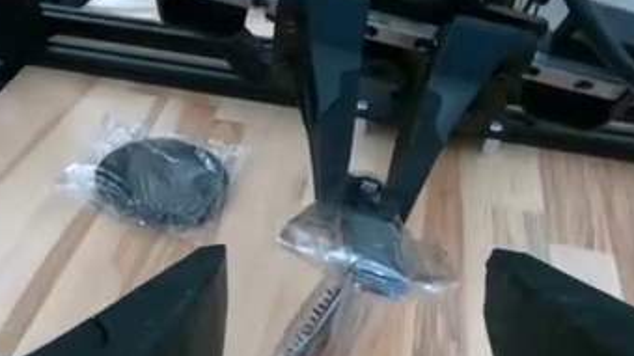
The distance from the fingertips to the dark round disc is 33.8 cm.
